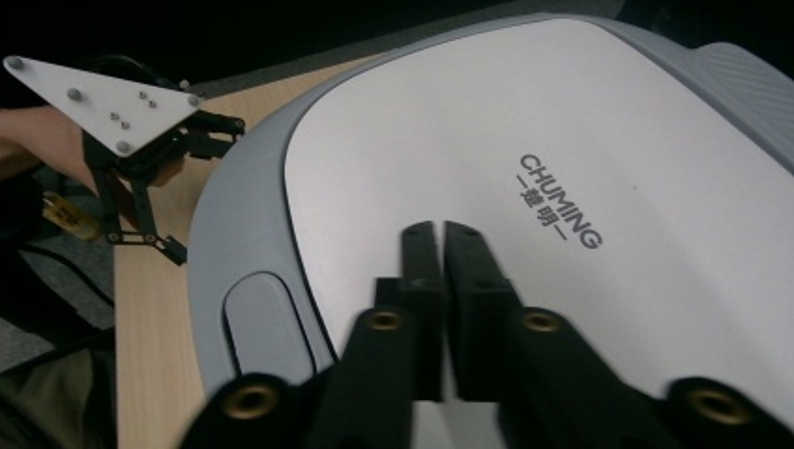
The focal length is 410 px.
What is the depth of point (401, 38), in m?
1.418
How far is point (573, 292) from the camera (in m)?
0.104
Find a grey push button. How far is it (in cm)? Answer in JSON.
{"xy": [266, 333], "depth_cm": 11.5}
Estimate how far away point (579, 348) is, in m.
0.062
